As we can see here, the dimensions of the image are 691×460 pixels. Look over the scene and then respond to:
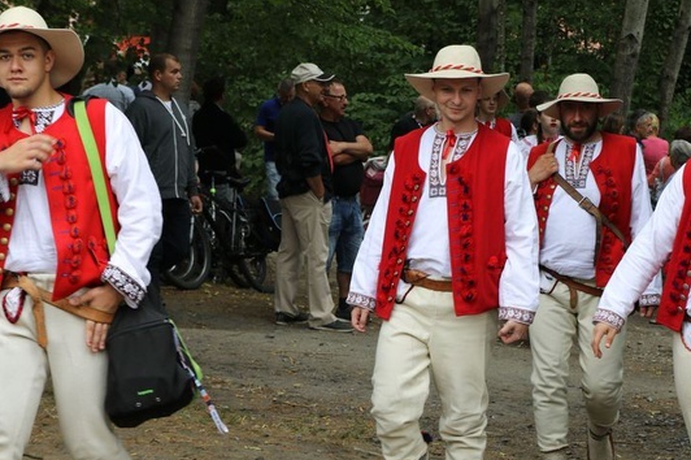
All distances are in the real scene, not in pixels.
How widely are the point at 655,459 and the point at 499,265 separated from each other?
2.82 metres

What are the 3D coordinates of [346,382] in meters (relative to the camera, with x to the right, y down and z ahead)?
(0.00, 1.05, 10.45)

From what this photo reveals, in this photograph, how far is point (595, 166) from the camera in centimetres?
739

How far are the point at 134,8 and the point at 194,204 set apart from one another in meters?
4.88

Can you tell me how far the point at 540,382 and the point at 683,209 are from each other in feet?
6.15

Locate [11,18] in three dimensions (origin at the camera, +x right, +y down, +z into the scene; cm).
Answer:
(-117, -74, 534)

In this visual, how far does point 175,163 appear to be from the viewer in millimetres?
10482

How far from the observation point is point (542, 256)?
736cm

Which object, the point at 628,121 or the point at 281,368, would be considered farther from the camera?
the point at 628,121

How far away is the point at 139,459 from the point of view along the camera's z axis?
7.78 m

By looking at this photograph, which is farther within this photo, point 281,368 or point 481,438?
point 281,368

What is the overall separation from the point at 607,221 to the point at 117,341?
9.70ft

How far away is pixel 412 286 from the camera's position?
6.27 metres

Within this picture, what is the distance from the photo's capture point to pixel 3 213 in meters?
5.23

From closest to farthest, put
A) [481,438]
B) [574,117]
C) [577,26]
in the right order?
[481,438] → [574,117] → [577,26]

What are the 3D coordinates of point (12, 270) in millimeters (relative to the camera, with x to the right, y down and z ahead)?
(-1156, 142, 5261)

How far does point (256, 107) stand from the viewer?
23099 mm

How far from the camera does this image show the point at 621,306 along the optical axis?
5750 millimetres

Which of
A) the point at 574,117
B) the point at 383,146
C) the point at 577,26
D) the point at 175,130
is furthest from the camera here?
the point at 577,26

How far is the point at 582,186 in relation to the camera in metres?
7.39

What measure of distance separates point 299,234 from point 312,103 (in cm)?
112

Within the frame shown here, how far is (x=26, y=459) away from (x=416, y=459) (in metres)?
2.32

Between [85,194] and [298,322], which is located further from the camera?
[298,322]
